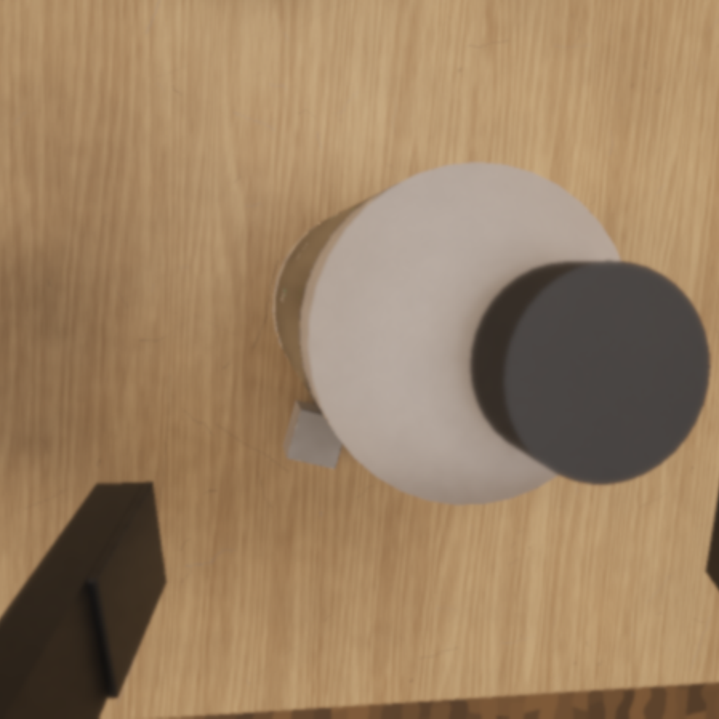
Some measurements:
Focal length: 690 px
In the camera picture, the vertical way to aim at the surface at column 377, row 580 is down.
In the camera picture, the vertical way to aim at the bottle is up.
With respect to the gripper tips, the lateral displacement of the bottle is 1.0 cm to the right.
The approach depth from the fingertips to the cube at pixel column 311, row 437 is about 10.7 cm.
